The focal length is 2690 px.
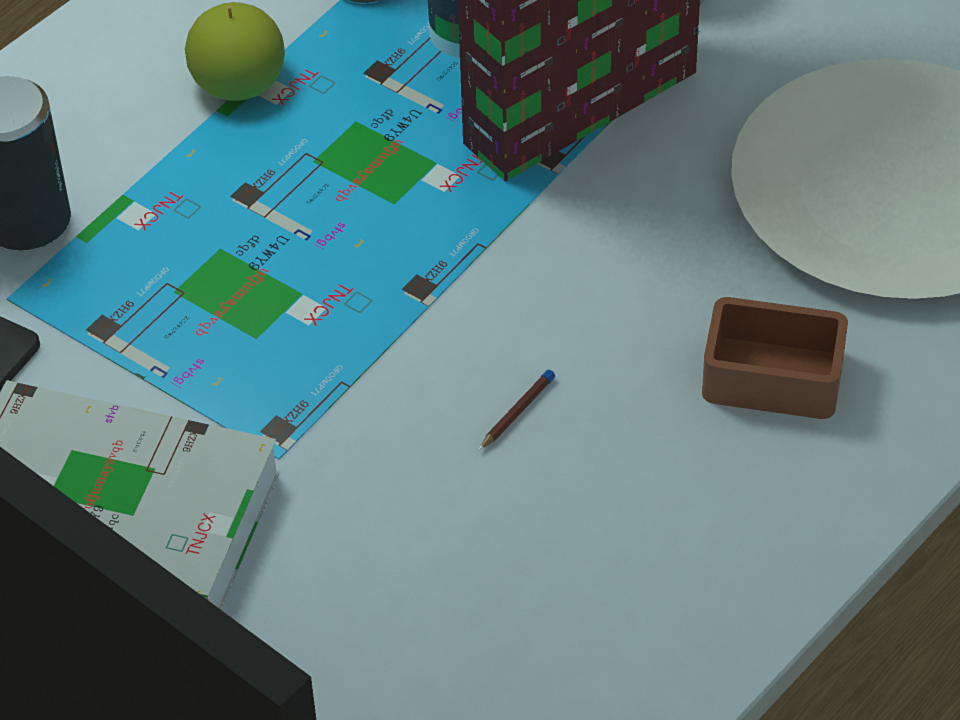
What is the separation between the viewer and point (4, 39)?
3135 millimetres

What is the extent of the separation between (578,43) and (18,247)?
437 millimetres

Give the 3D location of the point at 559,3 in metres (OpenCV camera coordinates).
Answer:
(0.057, -0.255, 1.923)

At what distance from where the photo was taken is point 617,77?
79.75 inches

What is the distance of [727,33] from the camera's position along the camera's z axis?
83.48 inches

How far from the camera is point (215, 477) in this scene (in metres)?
1.799

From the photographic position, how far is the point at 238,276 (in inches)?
77.26

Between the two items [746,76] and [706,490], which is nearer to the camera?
[706,490]

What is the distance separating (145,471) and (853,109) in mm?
625

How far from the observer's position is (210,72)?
2.037 metres

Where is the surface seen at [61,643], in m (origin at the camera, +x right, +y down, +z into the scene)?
(-0.203, 0.138, 1.306)

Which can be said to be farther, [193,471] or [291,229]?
[291,229]

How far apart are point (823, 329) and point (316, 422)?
1.183 feet

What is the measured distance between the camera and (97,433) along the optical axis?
5.991 ft

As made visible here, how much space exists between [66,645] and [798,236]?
821 mm

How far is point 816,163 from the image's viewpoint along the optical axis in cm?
202.0

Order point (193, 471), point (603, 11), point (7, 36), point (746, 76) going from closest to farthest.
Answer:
point (193, 471)
point (603, 11)
point (746, 76)
point (7, 36)
